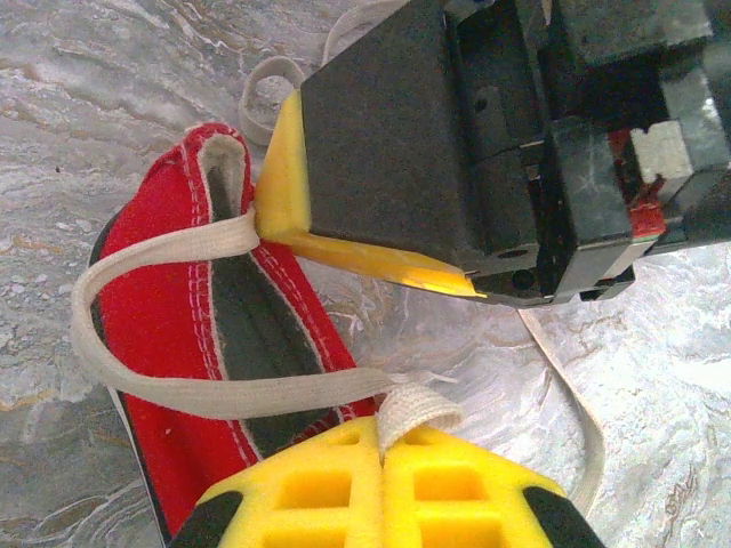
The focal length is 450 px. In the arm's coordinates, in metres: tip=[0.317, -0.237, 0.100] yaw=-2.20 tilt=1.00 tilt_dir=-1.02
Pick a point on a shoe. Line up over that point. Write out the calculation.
Shoe: pixel (149, 308)
Spot straight below the gripper: (377, 443)
Gap right in the image ≈ -0.046 m
Gap up in the image ≈ 0.033 m
Image right, in the arm's axes = (cos(yaw), sin(yaw)) = (cos(-2.20), sin(-2.20)) = (-0.589, -0.808)
Image up, in the arm's axes = (-sin(yaw), cos(yaw)) = (0.808, -0.589)
Move = gap right · image right + gap up · image up = -0.046 · (-0.589, -0.808) + 0.033 · (0.808, -0.589) = (0.054, 0.018) m
Target = tip + move = (0.317, -0.237) + (0.054, 0.018) = (0.371, -0.219) m
Length of the move = √(0.054² + 0.018²) = 0.057 m
Already lined up (within 0.02 m)? 0.057 ≥ 0.02, so no
